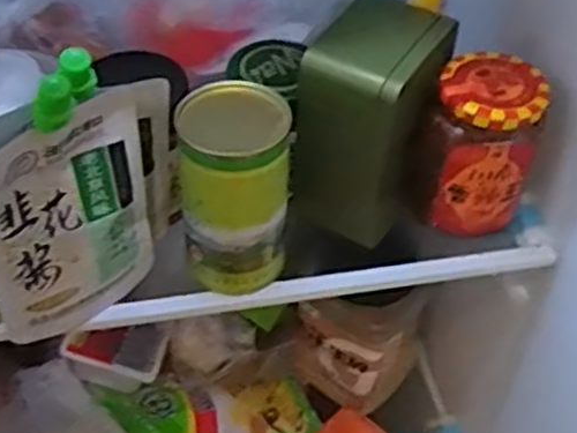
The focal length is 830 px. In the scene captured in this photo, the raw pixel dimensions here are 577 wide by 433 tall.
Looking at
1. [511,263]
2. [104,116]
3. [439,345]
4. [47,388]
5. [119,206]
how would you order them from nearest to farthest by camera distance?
[104,116] < [119,206] < [511,263] < [47,388] < [439,345]

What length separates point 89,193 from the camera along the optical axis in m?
0.463

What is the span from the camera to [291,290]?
21.17 inches

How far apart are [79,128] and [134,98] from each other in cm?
3.4

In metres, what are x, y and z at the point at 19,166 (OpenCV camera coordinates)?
(-0.137, -0.025, 0.414)

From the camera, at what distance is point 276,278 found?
1.758ft

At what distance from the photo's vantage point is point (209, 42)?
0.667m

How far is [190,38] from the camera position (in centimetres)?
66.0

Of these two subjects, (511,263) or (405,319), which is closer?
(511,263)

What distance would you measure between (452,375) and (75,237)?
442 millimetres

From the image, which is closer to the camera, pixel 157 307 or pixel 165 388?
pixel 157 307

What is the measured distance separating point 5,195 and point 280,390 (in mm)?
441

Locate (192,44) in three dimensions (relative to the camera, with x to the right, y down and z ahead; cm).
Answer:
(-7.8, -14.0, 66.6)

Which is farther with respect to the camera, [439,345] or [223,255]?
[439,345]

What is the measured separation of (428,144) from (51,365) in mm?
384

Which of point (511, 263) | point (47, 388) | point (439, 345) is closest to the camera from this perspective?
point (511, 263)

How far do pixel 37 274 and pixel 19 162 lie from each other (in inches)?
3.13

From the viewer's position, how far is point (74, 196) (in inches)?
18.08

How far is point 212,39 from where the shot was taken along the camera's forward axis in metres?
0.667

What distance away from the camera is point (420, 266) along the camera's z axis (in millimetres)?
549

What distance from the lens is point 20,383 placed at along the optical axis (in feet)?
2.307

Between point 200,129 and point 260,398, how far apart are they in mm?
377

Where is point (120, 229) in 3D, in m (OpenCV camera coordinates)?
(-0.100, 0.008, 0.488)
